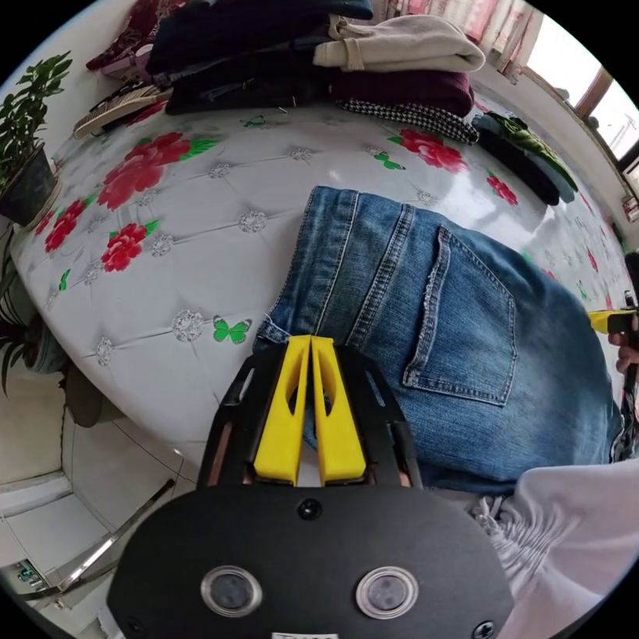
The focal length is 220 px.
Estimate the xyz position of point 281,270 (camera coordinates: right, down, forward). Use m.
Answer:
(-0.036, -0.046, 0.206)

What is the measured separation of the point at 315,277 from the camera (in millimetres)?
175

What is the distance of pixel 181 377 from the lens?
0.168 m

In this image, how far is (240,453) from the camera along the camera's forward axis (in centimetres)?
6.0

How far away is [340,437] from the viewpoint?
67mm

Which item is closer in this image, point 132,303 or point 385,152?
point 132,303

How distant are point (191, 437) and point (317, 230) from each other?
0.695ft

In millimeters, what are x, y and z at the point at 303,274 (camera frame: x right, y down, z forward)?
(-14, -37, 182)

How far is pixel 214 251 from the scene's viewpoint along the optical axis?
20.8 cm

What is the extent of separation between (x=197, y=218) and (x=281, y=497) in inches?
10.75

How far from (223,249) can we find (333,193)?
0.122 metres

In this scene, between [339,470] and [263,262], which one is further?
[263,262]

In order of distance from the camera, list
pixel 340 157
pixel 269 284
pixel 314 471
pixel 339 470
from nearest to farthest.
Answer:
pixel 339 470, pixel 314 471, pixel 269 284, pixel 340 157

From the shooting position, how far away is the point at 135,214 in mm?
220

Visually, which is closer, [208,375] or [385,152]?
[208,375]

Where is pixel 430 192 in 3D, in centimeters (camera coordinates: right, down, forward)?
(15.4, -17.8, 25.9)

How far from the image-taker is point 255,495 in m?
0.044

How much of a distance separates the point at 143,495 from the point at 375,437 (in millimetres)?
1412

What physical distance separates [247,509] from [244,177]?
312 millimetres

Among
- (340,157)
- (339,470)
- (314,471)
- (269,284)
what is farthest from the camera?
(340,157)

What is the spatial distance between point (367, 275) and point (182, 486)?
1221 mm

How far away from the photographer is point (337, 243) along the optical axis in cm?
17.6

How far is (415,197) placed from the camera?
25.2 cm
